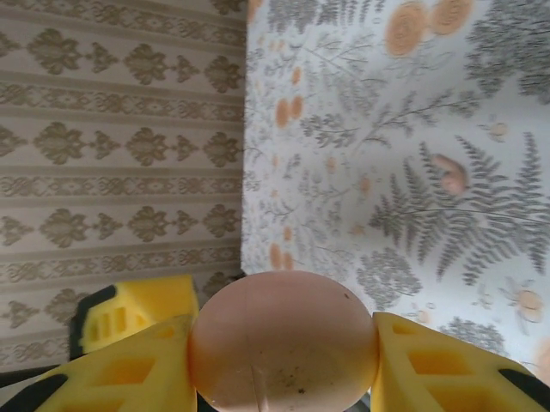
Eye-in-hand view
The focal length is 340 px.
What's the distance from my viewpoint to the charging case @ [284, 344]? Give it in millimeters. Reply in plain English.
From the viewpoint of this photo, the charging case @ [284, 344] is 74mm away.
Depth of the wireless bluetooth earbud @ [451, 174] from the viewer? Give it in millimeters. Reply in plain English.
From where the picture was taken, the wireless bluetooth earbud @ [451, 174] is about 229mm away.
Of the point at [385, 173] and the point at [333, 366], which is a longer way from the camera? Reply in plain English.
Of the point at [385, 173] and the point at [333, 366], the camera is farther from the point at [385, 173].
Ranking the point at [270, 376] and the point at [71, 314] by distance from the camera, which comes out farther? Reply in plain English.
Between the point at [270, 376] and the point at [71, 314], the more distant from the lens is the point at [71, 314].
